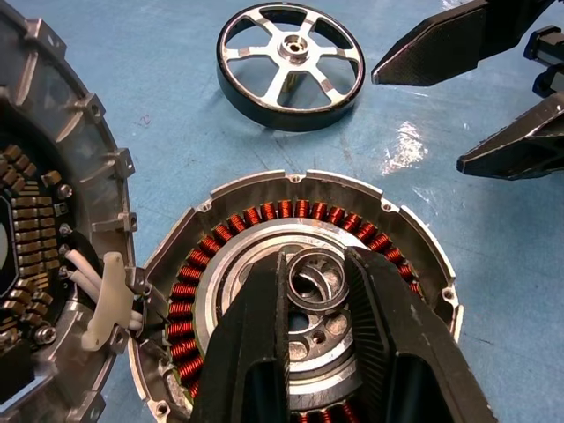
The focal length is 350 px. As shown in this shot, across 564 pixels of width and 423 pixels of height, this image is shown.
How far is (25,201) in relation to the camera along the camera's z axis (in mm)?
73

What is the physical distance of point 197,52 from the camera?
0.720 feet

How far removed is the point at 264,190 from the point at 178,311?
0.055 metres

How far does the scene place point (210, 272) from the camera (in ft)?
0.384

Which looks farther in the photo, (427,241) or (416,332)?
(427,241)

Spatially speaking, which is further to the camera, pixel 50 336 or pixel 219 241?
pixel 219 241

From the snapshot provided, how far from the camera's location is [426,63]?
0.150m

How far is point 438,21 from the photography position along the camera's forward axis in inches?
5.47

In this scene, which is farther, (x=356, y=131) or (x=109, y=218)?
(x=356, y=131)

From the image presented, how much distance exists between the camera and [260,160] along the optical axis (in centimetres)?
17.4

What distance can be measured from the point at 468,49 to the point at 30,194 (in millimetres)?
169

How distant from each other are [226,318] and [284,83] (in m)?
0.153

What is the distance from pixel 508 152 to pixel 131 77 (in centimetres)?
19.8

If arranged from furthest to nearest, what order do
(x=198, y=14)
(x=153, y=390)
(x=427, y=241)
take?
(x=198, y=14), (x=427, y=241), (x=153, y=390)

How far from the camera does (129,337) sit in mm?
93

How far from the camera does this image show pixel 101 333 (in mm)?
84

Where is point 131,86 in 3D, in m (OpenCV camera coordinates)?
(-0.088, -0.074, 0.201)

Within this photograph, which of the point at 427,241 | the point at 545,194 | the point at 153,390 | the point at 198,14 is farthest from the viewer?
the point at 198,14

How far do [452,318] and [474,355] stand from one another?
0.040 meters

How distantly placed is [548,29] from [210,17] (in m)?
0.203

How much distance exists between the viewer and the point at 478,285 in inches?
5.73

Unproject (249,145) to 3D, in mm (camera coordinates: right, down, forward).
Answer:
(-17, -35, 178)

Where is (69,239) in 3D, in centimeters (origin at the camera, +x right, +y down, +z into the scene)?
(-5.2, 0.6, 8.4)
